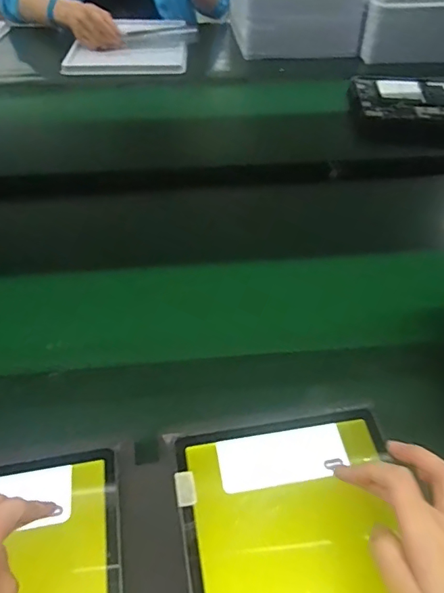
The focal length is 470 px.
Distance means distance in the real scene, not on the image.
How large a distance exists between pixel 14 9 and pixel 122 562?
48.36 inches

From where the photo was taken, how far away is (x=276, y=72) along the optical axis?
0.91 m

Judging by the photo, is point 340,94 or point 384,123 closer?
point 384,123

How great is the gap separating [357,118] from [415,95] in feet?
0.41

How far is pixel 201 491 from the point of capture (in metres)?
0.35

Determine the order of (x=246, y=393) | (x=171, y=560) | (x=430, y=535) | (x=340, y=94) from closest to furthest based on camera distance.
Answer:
(x=430, y=535) → (x=171, y=560) → (x=246, y=393) → (x=340, y=94)

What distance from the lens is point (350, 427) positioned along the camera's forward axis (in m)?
0.39

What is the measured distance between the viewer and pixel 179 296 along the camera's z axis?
1.894ft

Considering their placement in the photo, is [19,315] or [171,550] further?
[19,315]

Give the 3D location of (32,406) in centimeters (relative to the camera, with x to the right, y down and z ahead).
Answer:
(-17.5, 10.1, 43.4)

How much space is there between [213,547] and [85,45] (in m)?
0.99

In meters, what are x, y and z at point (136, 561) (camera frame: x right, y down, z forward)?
(-0.058, 0.179, 0.321)

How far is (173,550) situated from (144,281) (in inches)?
12.76

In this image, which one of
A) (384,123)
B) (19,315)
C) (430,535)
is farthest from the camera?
(384,123)

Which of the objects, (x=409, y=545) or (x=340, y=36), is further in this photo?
(x=340, y=36)

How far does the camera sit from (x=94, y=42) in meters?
0.97

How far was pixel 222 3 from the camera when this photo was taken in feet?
3.97

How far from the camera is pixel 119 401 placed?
44.3 centimetres

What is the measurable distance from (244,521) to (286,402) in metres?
0.13

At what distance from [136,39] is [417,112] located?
1.936 feet

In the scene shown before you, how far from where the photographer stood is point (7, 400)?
0.44 m

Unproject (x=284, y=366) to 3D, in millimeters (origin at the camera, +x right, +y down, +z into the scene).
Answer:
(63, 70, 475)

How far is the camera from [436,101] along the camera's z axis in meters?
0.79
